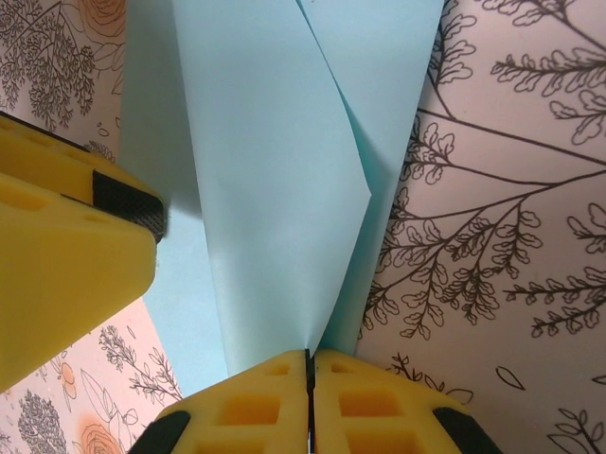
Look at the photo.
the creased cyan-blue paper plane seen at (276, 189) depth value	9cm
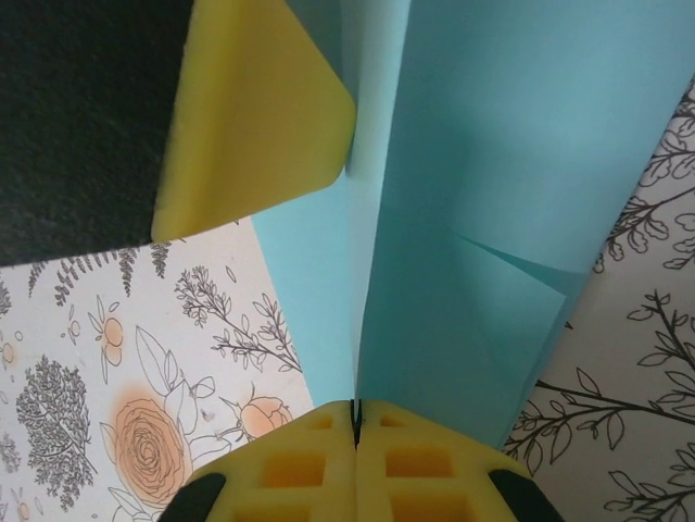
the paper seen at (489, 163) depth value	9cm
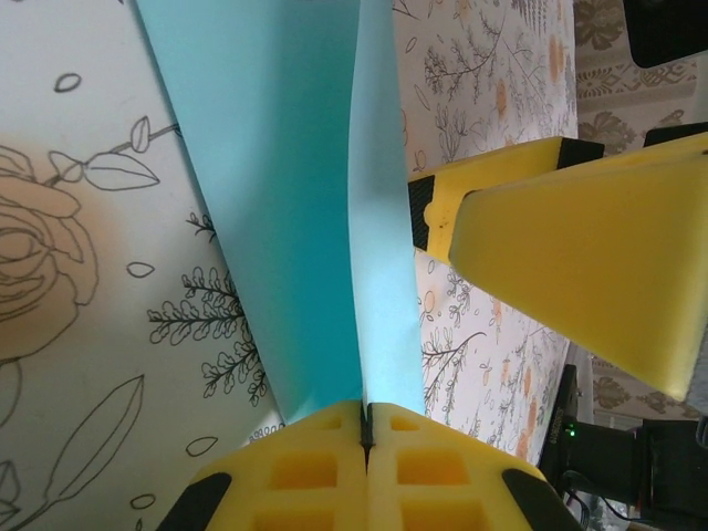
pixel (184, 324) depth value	8cm
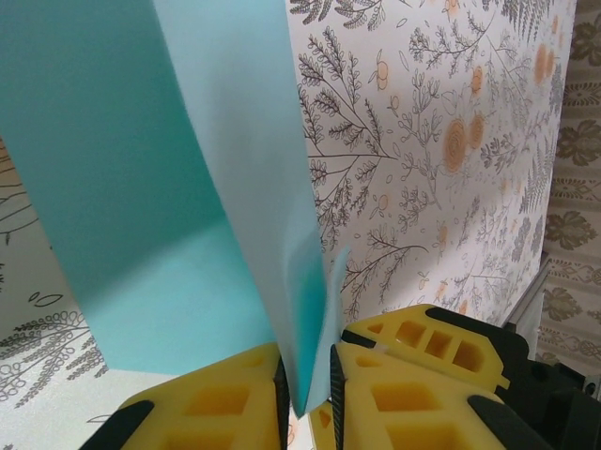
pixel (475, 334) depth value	14cm
